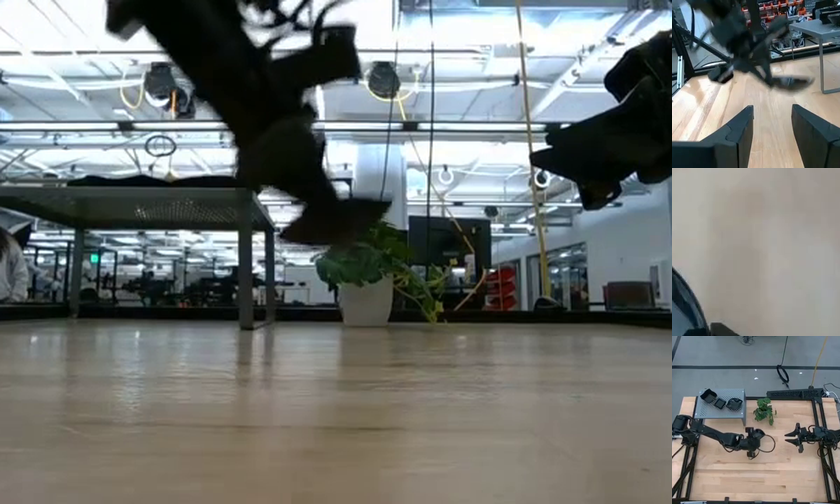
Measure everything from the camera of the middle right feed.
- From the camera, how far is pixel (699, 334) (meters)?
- 0.090 meters
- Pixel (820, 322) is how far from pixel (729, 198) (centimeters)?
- 12.3 centimeters
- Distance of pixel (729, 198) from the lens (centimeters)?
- 25.4 centimeters
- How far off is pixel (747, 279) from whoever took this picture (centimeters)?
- 22.0 centimeters
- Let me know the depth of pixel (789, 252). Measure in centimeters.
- 22.0 centimeters
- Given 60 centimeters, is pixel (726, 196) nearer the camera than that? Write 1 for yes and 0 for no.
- 1
